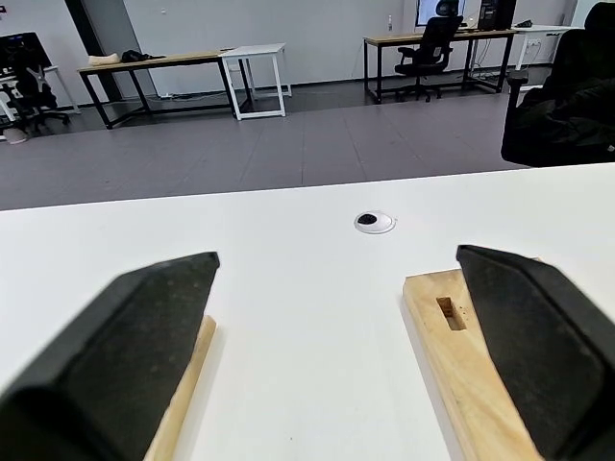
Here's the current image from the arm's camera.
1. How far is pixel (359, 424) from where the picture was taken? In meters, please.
0.223 meters
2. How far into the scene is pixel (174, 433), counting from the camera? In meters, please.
0.224 meters
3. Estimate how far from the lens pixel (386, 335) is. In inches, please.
11.0 inches
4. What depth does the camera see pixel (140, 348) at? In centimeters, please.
6.1 centimeters
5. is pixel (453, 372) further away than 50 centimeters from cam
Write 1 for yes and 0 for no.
0
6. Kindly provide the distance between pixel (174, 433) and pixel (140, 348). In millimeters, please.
217 millimeters
